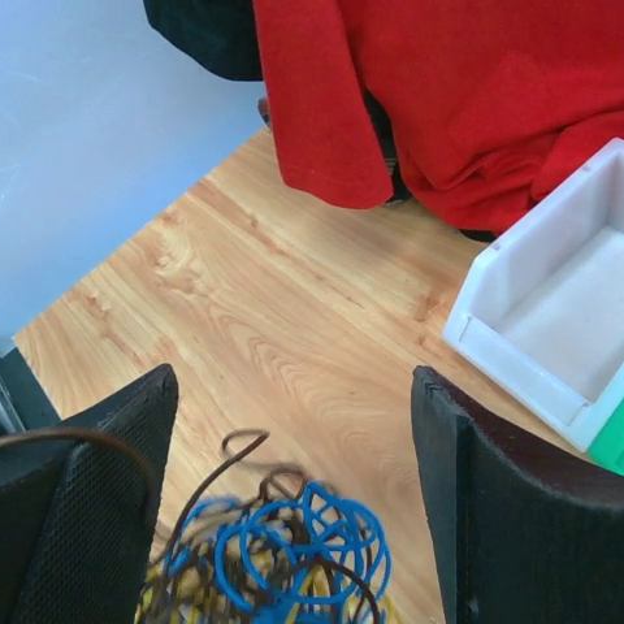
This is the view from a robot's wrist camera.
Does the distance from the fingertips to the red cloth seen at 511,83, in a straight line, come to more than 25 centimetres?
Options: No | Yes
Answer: Yes
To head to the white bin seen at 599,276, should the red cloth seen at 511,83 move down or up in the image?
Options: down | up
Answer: down
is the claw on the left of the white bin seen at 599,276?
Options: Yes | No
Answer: Yes
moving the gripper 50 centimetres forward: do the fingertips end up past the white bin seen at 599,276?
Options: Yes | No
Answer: Yes
